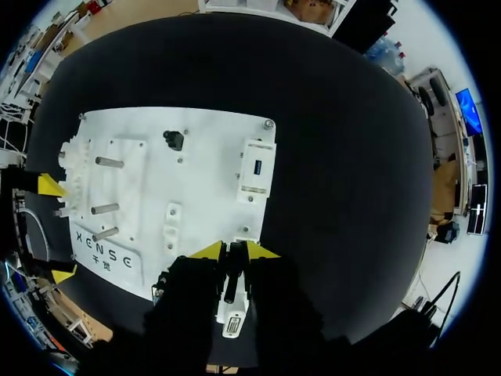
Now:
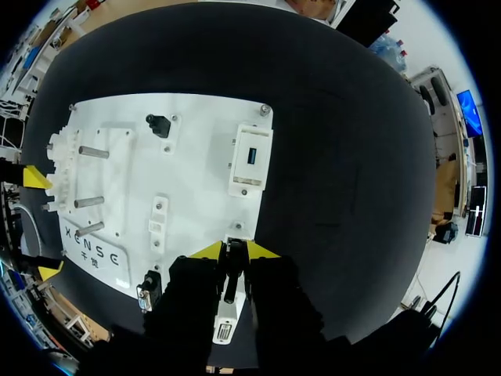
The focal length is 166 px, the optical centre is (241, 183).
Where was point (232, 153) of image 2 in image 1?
[240, 164]
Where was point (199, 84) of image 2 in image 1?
[207, 100]
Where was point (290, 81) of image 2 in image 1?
[291, 95]
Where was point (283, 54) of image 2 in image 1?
[285, 68]
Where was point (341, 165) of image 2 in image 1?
[339, 173]
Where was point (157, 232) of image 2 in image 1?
[171, 236]
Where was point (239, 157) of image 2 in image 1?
[246, 168]
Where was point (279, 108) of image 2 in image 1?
[281, 121]
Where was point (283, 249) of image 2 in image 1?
[286, 251]
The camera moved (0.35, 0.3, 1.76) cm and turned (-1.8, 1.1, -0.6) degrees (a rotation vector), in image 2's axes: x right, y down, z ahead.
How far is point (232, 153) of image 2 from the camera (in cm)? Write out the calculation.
Match in image 1: (240, 164)
Lens distortion: small
With the camera's turn undone = (240, 164) rotated by (1.8, -1.1, 0.6) degrees = (237, 159)
Disparity in y = 159 - 153 = 6 px, too small to triangulate
Depth by eye ≈ 14.7 cm
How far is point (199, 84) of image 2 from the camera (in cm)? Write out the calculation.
Match in image 1: (207, 100)
Lens distortion: too large to triangulate
Depth by eye ≈ 15.0 cm
